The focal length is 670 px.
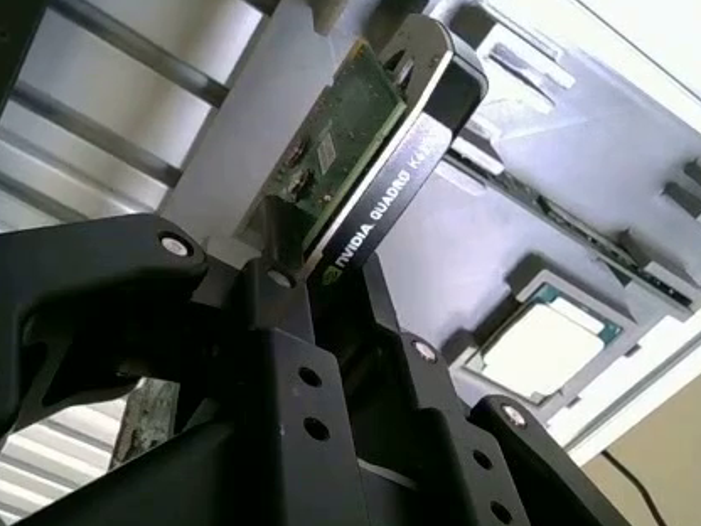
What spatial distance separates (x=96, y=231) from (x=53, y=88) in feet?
0.559

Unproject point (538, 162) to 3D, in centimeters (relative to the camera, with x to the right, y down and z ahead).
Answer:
(7.2, -3.9, 26.7)

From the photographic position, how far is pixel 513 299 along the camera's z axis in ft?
0.980

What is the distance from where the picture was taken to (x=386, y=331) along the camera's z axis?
0.408ft

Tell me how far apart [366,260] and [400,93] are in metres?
0.034

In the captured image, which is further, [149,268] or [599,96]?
[599,96]

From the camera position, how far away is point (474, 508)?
0.082 metres

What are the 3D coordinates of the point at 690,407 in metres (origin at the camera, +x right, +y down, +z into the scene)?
(0.749, 0.320, 1.539)

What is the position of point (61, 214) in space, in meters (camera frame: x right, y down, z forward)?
(-0.121, -0.020, 0.269)

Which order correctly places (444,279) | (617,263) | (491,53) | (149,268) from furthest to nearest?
(444,279) → (617,263) → (491,53) → (149,268)

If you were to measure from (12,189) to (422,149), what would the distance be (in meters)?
0.202

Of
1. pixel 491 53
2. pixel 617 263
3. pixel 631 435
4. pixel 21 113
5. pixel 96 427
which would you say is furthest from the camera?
pixel 631 435

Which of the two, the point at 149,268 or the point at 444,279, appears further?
the point at 444,279

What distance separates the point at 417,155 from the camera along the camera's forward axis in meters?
0.127

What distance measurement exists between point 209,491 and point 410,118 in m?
0.076

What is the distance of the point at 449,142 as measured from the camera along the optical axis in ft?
0.418

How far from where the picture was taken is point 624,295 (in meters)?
0.302

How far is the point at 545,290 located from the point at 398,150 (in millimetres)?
177

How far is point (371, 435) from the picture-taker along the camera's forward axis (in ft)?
0.364

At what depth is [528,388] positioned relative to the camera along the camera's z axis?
0.309 m

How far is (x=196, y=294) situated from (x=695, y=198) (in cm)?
22.3

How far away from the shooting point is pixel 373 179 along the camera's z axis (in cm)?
12.8

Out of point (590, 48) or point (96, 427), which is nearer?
point (590, 48)
